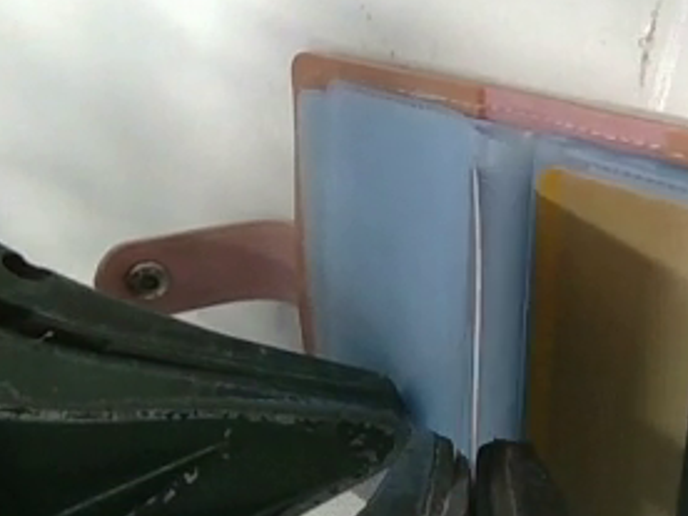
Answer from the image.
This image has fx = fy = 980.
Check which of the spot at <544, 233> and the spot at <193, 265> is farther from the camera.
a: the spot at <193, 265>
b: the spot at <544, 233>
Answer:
a
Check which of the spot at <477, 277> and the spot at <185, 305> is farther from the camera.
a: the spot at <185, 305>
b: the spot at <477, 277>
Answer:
a
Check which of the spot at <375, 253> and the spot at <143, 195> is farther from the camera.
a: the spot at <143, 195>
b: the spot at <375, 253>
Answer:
a
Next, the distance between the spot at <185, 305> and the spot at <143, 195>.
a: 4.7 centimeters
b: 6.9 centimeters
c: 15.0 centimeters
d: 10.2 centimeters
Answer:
b
